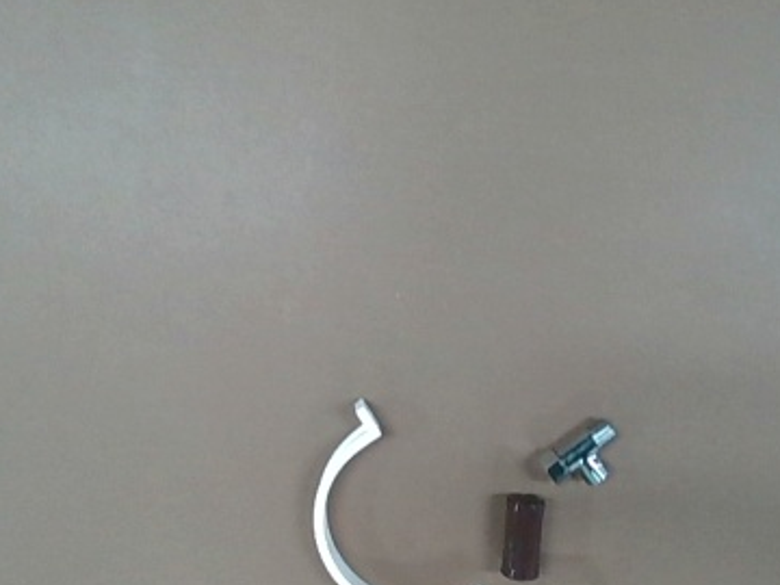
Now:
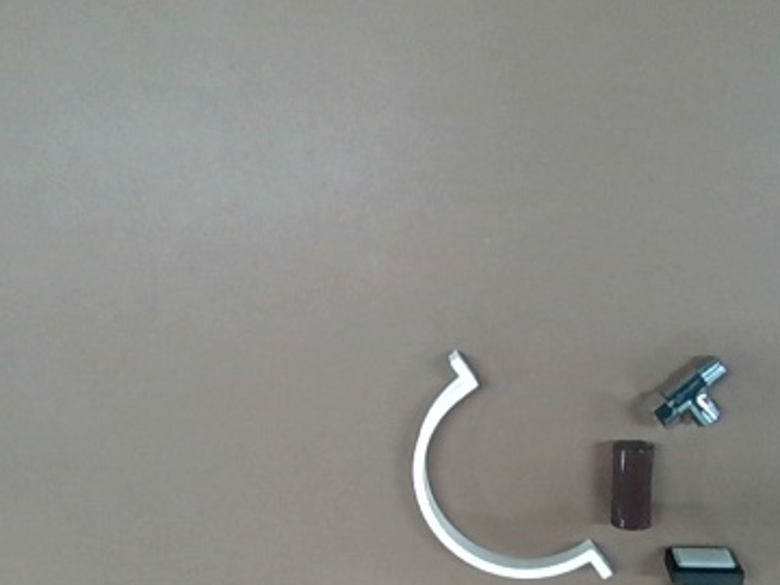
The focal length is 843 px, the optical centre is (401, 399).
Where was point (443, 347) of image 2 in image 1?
[349, 395]
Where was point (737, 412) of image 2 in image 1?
[624, 473]
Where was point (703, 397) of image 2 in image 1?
[593, 458]
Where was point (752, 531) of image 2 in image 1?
[631, 584]
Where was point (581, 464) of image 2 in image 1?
[476, 515]
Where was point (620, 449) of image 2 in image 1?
[514, 502]
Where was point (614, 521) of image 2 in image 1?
[504, 570]
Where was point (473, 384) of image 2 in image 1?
[377, 433]
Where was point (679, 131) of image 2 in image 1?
[584, 205]
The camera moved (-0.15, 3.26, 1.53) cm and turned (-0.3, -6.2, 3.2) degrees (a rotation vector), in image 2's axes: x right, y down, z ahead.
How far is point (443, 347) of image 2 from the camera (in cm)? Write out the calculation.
Match in image 1: (349, 395)
Lens distortion: small
With the camera's turn undone = (349, 395) rotated by (0.3, 6.2, -3.2) degrees = (440, 391)
Disparity in y = 391 - 347 = 44 px
Pixels from centre = 391 - 399 = -8 px
Depth = (focal length * move down - pixels from centre * move ahead) / disparity = (843 * 3.26 - (-8) * 1.53) / 44 = (2748.18 - (-12.24)) / 44 = 2760.42 / 44 = 62.7 cm
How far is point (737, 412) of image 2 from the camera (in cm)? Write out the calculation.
Match in image 1: (624, 473)
Lens distortion: small
With the camera's turn undone = (624, 473) rotated by (0.3, 6.2, -3.2) degrees = (729, 456)
Disparity in y = 456 - 412 = 44 px
Pixels from centre = 456 - 399 = 57 px
Depth = (focal length * move down - pixels from centre * move ahead) / disparity = (843 * 3.26 - 57 * 1.53) / 44 = (2748.18 - 87.21) / 44 = 2660.97 / 44 = 60.5 cm
